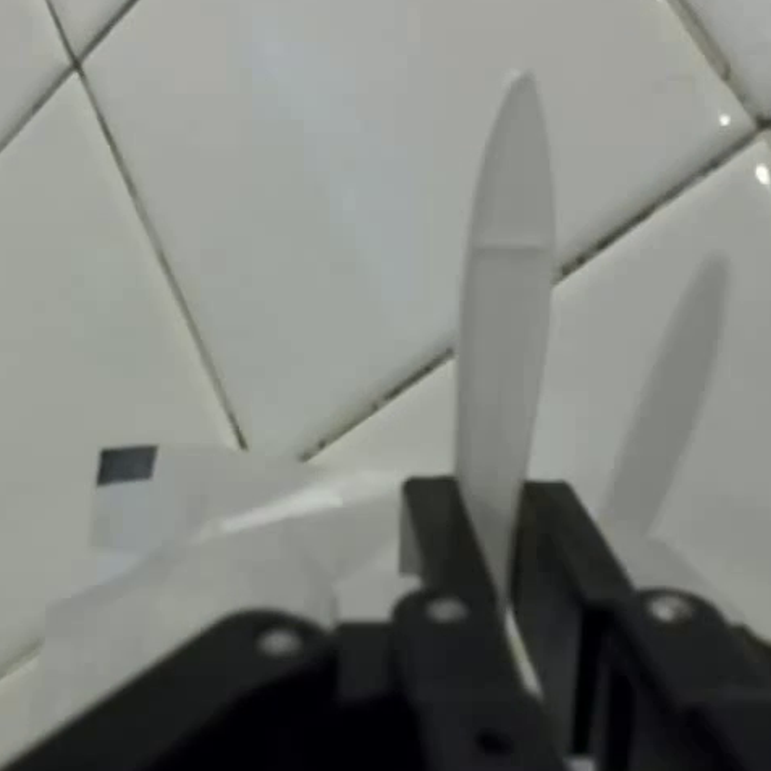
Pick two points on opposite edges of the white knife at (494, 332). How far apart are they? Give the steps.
Physical size ≈ 1.2 cm
Edge pixels: (460, 328), (547, 339)
Size in pixels = √((547 - 460)² + (339 - 328)²) = 88 px
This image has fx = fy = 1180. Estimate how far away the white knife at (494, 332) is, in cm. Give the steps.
Distance from the camera = focal length × physical size / size in pixels = 1180 × 1.2 / 88 = 16.1 cm
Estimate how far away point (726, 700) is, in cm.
10.4
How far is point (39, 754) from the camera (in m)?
0.103
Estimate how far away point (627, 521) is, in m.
0.195
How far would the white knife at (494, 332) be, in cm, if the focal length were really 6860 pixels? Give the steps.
Distance from the camera = focal length × physical size / size in pixels = 6860 × 1.2 / 88 = 93.5 cm
